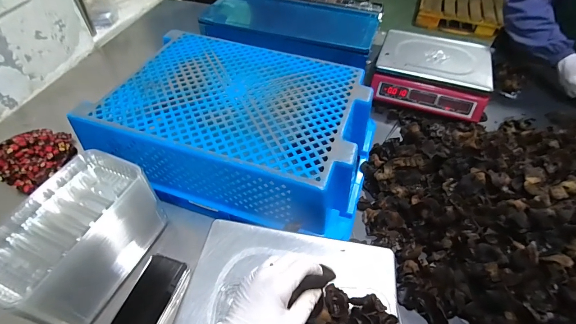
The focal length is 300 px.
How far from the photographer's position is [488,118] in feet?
2.77

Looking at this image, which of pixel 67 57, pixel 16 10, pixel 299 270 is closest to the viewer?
pixel 299 270

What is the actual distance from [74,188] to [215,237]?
0.822 ft

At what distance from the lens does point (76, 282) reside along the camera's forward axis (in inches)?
16.73

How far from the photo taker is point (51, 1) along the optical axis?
0.89 metres

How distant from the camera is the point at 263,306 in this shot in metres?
0.29

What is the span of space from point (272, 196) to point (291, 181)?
6.3 centimetres

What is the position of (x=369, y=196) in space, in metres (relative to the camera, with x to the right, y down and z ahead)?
(0.180, 0.076, 0.669)

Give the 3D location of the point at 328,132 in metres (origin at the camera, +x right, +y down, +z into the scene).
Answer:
(0.075, -0.055, 0.562)

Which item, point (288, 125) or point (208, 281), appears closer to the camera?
point (208, 281)

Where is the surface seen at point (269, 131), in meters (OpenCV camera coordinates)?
(-0.033, -0.056, 0.558)

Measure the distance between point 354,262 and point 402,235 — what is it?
0.589ft

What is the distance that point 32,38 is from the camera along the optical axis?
0.85 m

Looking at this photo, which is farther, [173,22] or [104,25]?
[173,22]

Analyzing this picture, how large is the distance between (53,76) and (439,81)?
1123 millimetres

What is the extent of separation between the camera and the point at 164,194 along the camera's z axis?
63.7 centimetres

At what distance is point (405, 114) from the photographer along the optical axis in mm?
830

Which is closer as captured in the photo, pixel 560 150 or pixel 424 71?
pixel 560 150

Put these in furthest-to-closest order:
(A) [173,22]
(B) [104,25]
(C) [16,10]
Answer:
(A) [173,22], (B) [104,25], (C) [16,10]

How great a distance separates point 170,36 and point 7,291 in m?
0.64

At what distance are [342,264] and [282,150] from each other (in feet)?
0.69

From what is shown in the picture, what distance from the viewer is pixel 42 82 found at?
0.90 m

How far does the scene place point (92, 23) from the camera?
108.3 cm
